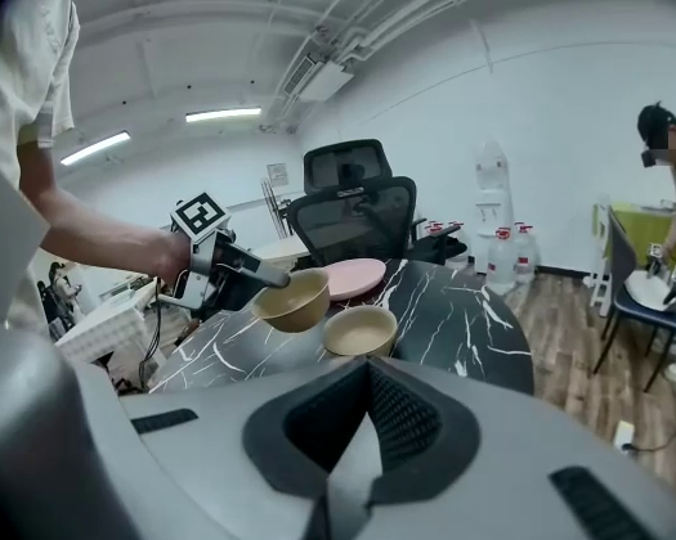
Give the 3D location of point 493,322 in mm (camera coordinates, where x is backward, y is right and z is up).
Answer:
(-263, 261, -92)

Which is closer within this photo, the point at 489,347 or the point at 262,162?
the point at 489,347

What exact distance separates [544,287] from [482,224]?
82.7 cm

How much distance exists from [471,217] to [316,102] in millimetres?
3824

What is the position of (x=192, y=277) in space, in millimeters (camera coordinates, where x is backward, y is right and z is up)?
(-237, -196, -10)

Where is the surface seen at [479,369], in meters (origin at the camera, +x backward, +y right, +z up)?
(-0.199, 0.181, -0.134)

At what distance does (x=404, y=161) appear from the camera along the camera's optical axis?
2225 millimetres

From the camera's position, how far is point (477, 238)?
1.615 m

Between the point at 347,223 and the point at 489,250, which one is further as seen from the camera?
the point at 489,250

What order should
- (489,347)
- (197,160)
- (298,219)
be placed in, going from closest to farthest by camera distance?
(489,347) → (298,219) → (197,160)

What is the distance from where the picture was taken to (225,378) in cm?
31.6

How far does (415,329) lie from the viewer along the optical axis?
0.316m

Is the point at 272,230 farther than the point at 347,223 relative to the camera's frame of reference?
Yes

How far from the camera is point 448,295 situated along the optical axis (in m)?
0.381

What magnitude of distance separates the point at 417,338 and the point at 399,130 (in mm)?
2730

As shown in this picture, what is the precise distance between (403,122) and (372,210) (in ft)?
7.161

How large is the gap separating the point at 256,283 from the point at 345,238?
0.570 metres

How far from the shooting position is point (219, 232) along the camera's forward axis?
0.247 m

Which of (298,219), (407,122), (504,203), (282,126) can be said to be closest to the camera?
(298,219)

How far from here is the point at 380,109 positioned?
7.242 feet

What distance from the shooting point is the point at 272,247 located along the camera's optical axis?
1.500 meters

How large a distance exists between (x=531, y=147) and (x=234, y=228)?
16.864 feet

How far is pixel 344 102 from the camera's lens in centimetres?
269.4
